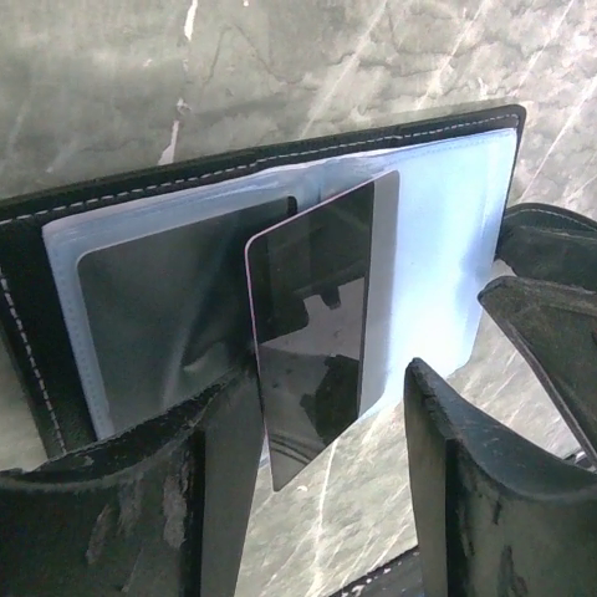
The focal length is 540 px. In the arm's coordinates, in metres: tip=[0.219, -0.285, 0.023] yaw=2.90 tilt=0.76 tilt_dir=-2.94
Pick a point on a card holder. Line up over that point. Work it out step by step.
Card holder: at (5, 224)
Going straight down, the gripper lands at: (314, 350)
Error right in the picture ≈ -0.062 m
Error up in the picture ≈ 0.057 m
Picture right, in the arm's axes = (cos(yaw), sin(yaw)) = (cos(2.90), sin(2.90)) = (-0.971, 0.239)
Picture up, in the arm's axes = (-sin(yaw), cos(yaw)) = (-0.239, -0.971)
Move = error right · picture right + error up · picture up = -0.062 · (-0.971, 0.239) + 0.057 · (-0.239, -0.971) = (0.047, -0.070) m
New position = tip + move = (0.219, -0.285) + (0.047, -0.070) = (0.266, -0.355) m
Length of the move = √(0.047² + (-0.070)²) = 0.084 m
Lined up already (within 0.02 m)? 0.084 ≥ 0.02, so no
